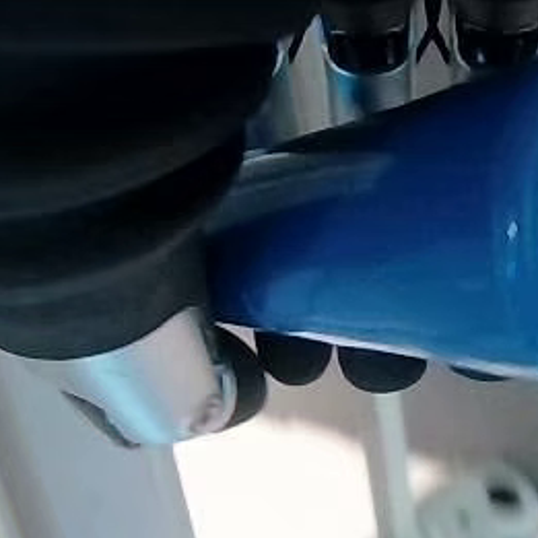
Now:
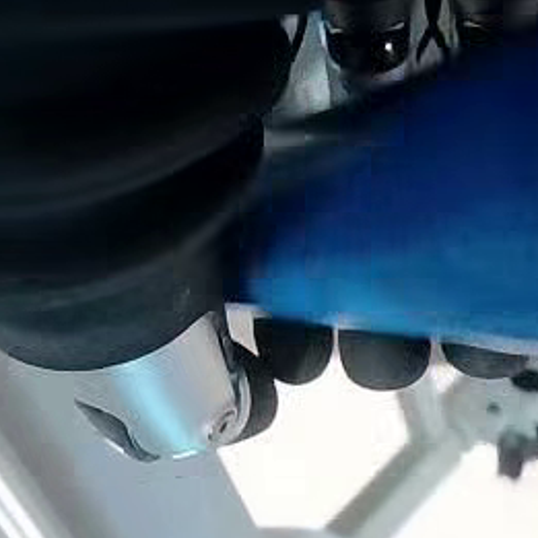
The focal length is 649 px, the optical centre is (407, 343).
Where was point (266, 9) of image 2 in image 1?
on the gripper
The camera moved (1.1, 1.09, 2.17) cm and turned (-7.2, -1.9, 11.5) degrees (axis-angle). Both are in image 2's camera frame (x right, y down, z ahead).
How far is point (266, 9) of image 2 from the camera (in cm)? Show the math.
In image 1: it moves with the camera, so can't triangulate
Depth by eye ≈ 5.8 cm
